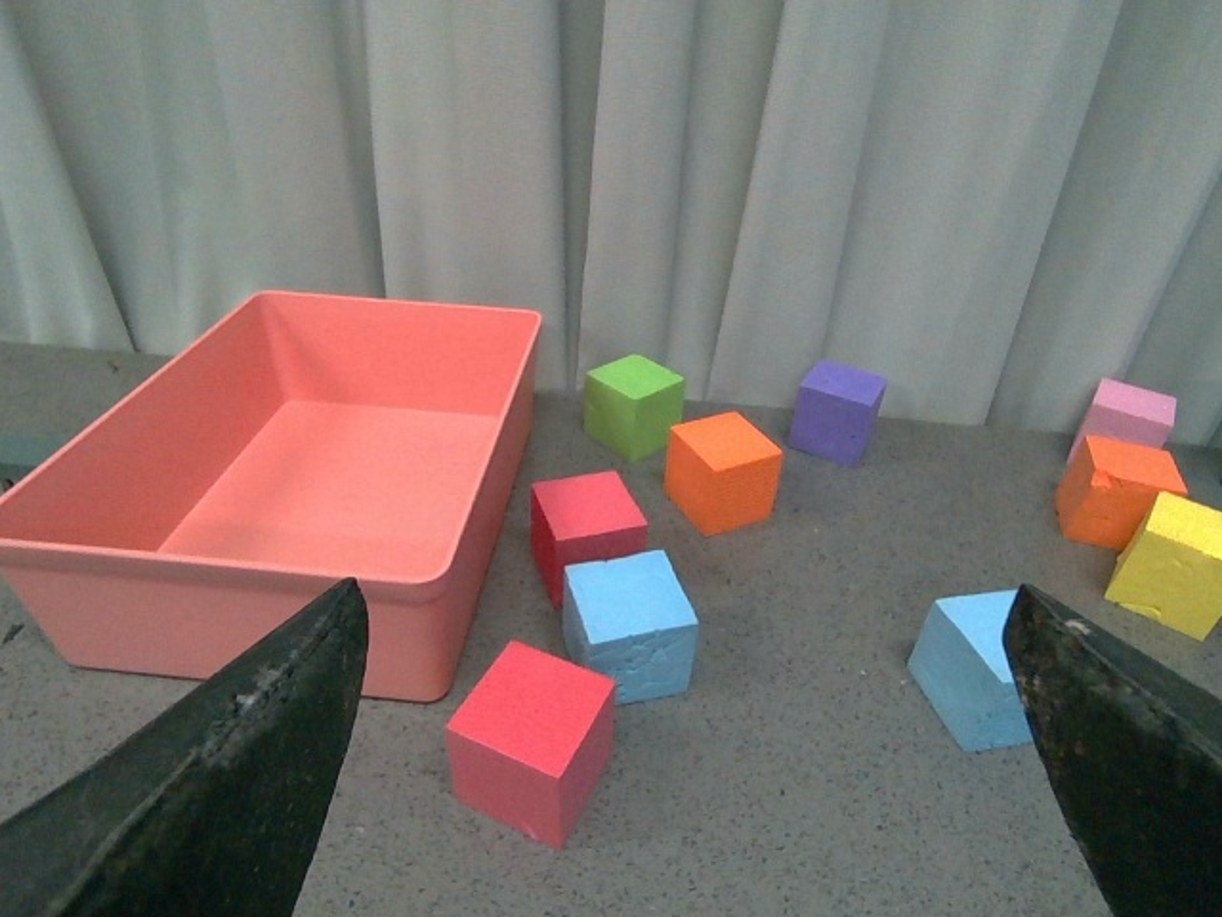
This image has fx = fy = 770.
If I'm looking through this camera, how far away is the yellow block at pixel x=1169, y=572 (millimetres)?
around 488 millimetres

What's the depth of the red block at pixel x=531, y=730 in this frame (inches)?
around 13.4 inches

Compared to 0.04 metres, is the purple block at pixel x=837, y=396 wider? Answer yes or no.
yes

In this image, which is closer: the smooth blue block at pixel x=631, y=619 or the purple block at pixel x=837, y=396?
the smooth blue block

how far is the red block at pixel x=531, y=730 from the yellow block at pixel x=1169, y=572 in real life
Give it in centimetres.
around 42.7 centimetres

